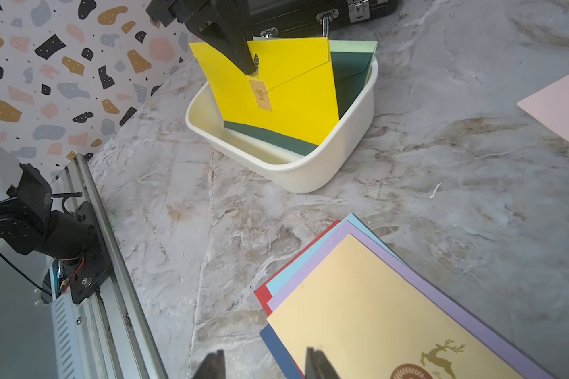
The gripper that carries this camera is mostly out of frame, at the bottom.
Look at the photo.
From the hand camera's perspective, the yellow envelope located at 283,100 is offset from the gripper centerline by 55 millimeters up.
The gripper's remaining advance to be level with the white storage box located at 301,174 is 190 millimeters.
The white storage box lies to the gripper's right.
